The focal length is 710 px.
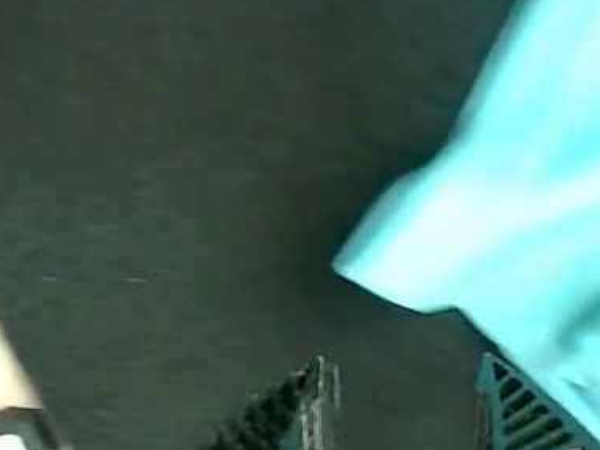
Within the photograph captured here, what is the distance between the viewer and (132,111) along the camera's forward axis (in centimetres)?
17.3

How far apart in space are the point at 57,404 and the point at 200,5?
105 millimetres

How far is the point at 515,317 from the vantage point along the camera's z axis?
171mm

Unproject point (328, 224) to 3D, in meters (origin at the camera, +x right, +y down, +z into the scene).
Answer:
(0.007, 0.000, 0.173)

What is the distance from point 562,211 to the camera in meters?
0.163

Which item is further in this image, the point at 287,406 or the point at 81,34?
the point at 81,34

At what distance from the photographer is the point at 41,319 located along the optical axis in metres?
0.186

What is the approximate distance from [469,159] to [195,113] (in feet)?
0.210

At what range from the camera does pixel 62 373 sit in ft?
0.618

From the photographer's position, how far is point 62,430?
0.192 m

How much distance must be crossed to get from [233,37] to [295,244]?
1.93 inches

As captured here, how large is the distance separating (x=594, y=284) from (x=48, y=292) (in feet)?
0.438

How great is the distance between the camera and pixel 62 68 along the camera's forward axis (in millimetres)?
172

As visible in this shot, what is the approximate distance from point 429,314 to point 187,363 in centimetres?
6.2

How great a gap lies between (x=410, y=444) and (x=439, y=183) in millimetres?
70

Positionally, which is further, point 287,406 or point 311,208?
point 311,208

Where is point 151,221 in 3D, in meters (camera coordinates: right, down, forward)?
(-0.035, -0.001, 0.177)

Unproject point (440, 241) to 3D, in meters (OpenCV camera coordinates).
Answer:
(0.033, 0.004, 0.168)

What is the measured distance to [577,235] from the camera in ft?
0.540

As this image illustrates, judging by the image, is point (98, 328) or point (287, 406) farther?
point (98, 328)

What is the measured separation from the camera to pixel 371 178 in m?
0.169
